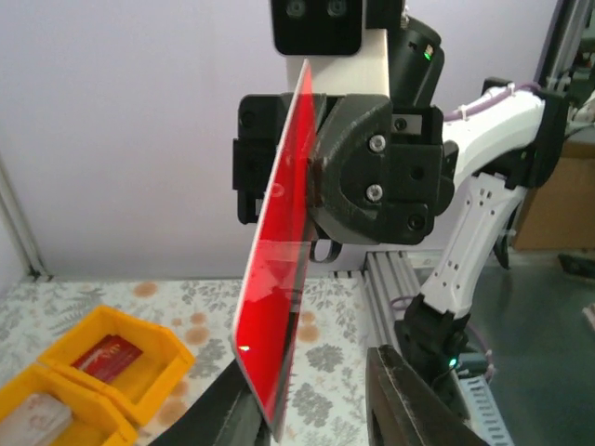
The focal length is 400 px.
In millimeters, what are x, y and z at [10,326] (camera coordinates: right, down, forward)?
(-510, 185, 730)

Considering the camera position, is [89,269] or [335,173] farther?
[89,269]

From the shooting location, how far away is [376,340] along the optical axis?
0.70m

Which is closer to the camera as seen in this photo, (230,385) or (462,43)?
(230,385)

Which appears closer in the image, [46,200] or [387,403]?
[387,403]

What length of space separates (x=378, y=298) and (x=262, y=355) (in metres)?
0.74

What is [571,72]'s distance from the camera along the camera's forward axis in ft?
2.23

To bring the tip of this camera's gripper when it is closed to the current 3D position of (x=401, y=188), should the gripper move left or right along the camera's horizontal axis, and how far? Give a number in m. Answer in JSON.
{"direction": "right", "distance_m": 0.045}

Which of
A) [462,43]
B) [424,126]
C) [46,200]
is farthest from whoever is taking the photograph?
[46,200]

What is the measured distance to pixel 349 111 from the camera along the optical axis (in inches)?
5.99

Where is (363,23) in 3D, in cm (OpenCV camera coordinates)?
(3.0, -8.9, 17.8)

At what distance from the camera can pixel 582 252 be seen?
0.91m

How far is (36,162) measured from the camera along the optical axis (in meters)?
0.76

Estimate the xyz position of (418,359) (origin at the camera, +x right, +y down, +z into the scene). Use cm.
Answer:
(18.7, 20.9, 61.1)

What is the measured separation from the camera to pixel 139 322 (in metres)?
0.64

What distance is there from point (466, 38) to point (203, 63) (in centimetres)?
44.8

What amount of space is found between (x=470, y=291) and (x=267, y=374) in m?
0.52

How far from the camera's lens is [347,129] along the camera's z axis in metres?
0.14

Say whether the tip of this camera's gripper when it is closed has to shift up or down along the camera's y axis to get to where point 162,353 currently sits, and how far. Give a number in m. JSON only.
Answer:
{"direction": "down", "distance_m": 0.171}

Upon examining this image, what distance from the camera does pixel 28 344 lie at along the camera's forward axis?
699 mm

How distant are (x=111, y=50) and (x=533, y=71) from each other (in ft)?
2.40

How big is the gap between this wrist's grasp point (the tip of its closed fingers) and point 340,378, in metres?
0.59

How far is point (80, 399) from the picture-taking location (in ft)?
1.77

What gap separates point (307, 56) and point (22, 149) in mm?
760

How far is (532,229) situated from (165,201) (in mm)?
793

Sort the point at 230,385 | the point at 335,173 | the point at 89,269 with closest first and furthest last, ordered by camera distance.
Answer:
the point at 230,385 → the point at 335,173 → the point at 89,269

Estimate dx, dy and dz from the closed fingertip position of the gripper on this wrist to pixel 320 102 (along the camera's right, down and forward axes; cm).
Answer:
(0.4, -8.4, 7.2)
